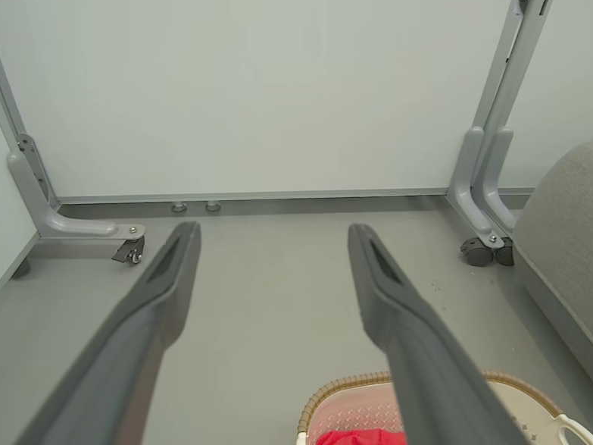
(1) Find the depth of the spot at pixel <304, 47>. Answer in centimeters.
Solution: 69.6 centimeters
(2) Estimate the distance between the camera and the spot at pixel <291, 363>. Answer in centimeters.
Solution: 62.3 centimeters
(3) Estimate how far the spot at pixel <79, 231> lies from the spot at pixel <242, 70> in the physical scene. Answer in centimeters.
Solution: 46.1 centimeters
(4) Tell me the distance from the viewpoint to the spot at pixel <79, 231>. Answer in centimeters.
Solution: 71.7 centimeters
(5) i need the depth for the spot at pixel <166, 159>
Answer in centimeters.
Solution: 79.3 centimeters
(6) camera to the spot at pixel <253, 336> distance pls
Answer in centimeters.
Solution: 65.8 centimeters
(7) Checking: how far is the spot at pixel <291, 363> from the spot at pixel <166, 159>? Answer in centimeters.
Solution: 49.5 centimeters
